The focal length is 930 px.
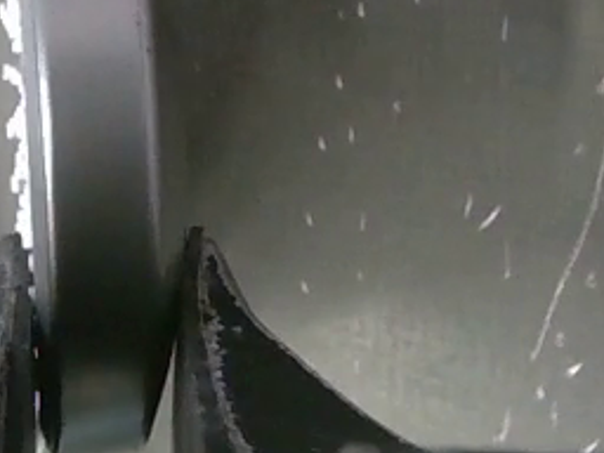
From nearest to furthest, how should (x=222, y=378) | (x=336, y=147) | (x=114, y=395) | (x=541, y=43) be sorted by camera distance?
(x=222, y=378), (x=114, y=395), (x=541, y=43), (x=336, y=147)

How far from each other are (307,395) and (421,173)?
0.292 ft

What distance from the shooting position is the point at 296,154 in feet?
0.611

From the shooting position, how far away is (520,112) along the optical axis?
16.0 centimetres

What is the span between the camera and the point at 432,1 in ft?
0.537

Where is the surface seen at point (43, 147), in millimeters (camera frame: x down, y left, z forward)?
(-9, 28, 99)

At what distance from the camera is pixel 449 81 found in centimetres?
16.5

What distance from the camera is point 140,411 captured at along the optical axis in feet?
0.386

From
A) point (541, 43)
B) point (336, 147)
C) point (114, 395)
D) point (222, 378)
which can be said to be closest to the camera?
point (222, 378)

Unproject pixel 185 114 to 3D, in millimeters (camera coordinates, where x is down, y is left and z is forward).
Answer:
(-24, 25, 200)

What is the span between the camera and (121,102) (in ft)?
0.328

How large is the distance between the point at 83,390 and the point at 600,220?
3.46 inches

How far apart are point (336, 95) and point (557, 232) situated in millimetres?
47

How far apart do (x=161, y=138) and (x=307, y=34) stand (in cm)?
8.1

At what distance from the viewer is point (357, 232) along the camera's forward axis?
182 millimetres

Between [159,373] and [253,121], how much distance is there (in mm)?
84

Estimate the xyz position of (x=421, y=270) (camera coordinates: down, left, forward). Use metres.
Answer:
(0.008, -0.021, 0.176)

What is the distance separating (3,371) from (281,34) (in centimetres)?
10.7

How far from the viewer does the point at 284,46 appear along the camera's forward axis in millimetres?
183

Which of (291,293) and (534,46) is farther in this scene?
(291,293)

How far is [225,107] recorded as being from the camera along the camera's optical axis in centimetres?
19.4

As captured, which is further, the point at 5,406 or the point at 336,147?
the point at 336,147

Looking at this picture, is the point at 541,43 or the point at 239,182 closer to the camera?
the point at 541,43
